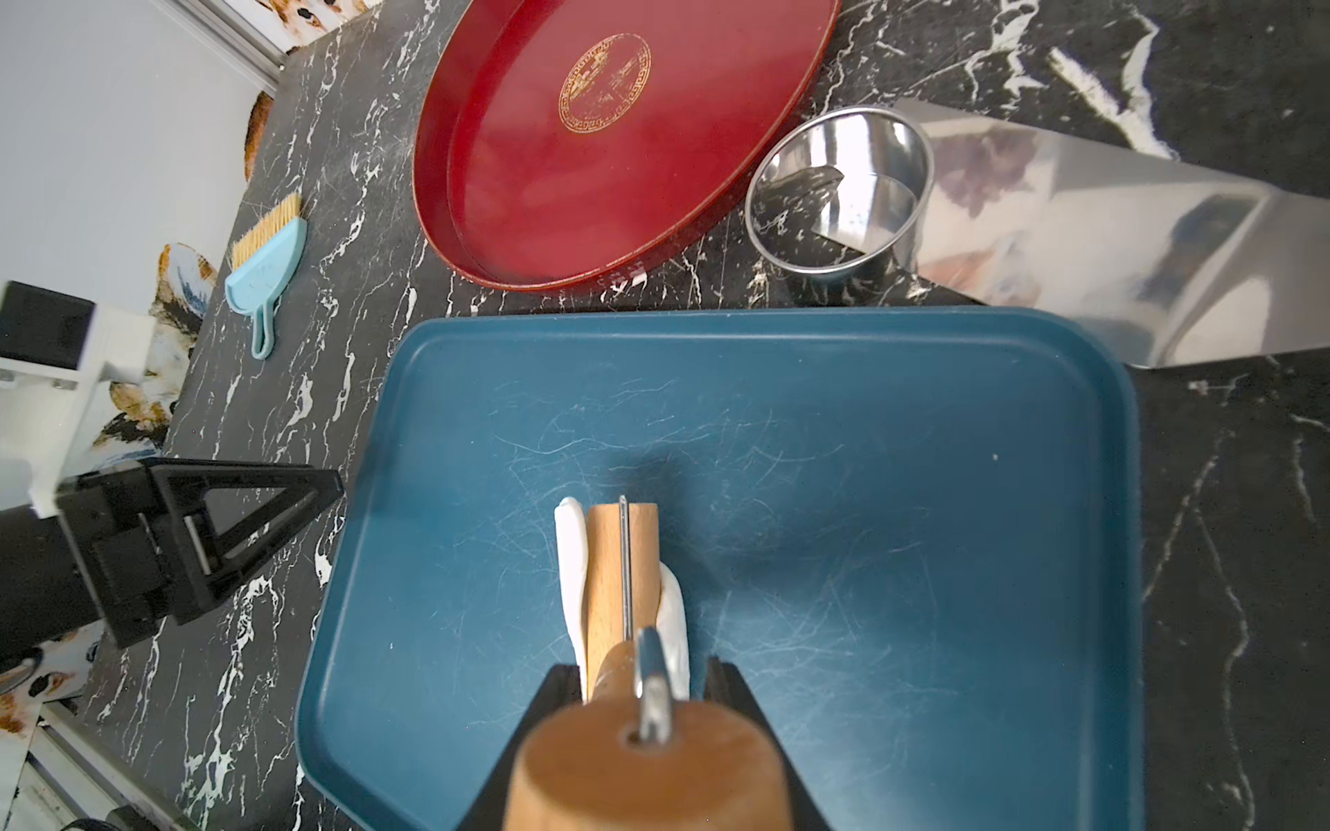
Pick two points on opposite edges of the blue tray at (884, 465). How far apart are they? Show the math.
Real size ≈ 40.1 cm
Opposite edges: (334, 569), (1138, 569)
Size in pixels = 1138 − 334 = 804 px
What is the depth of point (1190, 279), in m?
0.161
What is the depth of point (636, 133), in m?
0.289
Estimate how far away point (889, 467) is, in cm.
18.5
